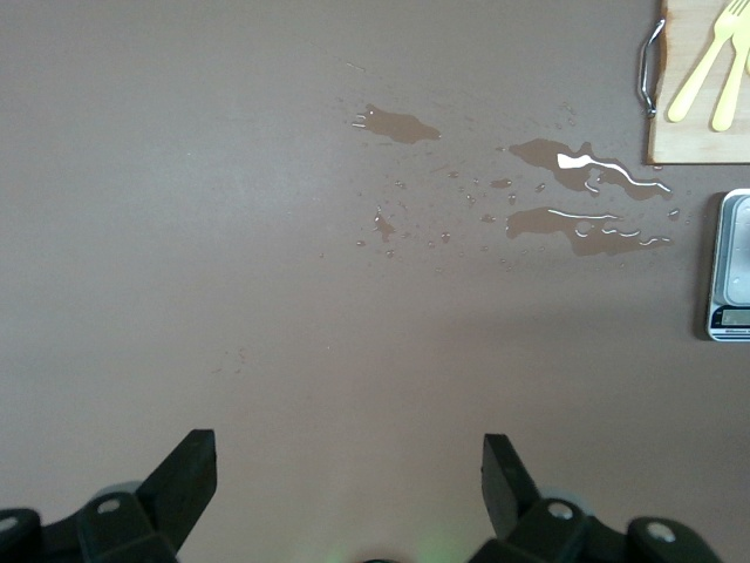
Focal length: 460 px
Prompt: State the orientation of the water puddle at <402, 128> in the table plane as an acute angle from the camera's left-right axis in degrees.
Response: 15

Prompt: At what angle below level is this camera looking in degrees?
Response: 81

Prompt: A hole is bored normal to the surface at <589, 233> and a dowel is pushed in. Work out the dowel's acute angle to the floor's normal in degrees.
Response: 0

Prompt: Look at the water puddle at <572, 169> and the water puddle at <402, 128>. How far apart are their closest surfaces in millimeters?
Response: 94

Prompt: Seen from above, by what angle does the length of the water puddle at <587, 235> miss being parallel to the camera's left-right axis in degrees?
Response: 6

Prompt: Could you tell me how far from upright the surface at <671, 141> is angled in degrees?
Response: 86

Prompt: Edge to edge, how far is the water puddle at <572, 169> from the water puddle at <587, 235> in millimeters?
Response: 23

